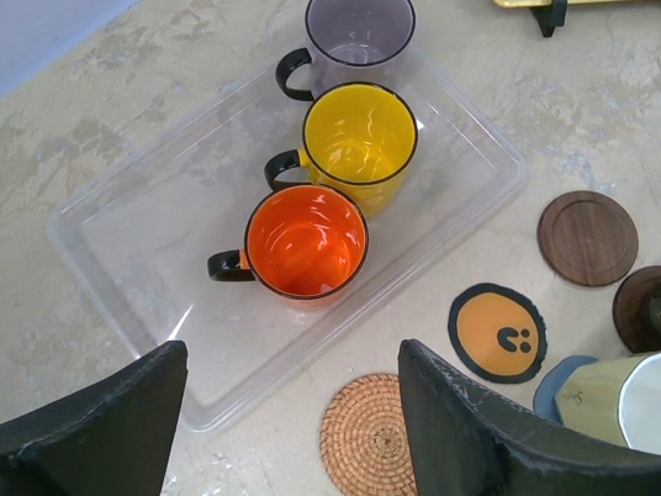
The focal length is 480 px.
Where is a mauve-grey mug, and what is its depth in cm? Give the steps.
Location: (359, 19)
Opposite edges: (305, 21), (395, 67)
Span in pixels = √((395 − 305)² + (67 − 21)²) = 101 px
True span ≈ 8.4 cm
Depth = focal length × true span ÷ span in pixels = 480 × 8.4 ÷ 101 = 39.9 cm
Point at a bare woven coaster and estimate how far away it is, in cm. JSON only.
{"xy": [365, 454], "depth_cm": 39.2}
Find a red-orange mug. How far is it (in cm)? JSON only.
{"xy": [307, 238], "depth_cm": 41.8}
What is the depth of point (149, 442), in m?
0.113
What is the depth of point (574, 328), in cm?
41.8
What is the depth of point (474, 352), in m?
0.414
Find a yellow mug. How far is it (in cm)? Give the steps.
Location: (359, 133)
Opposite edges: (332, 187), (361, 82)
Span in pixels = √((361 − 332)² + (187 − 82)²) = 109 px
True span ≈ 8.8 cm
Depth = focal length × true span ÷ span in pixels = 480 × 8.8 ÷ 109 = 38.8 cm
